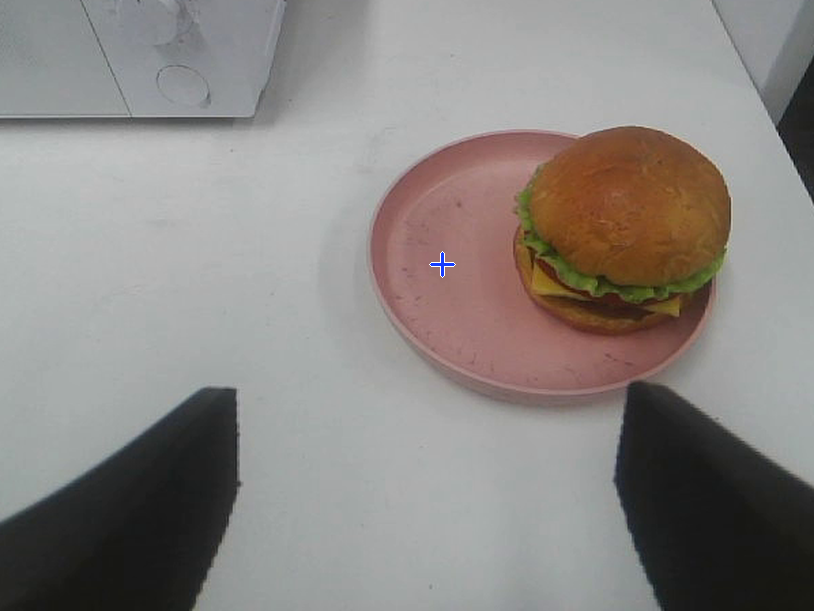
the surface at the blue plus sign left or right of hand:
right
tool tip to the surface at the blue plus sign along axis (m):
0.30
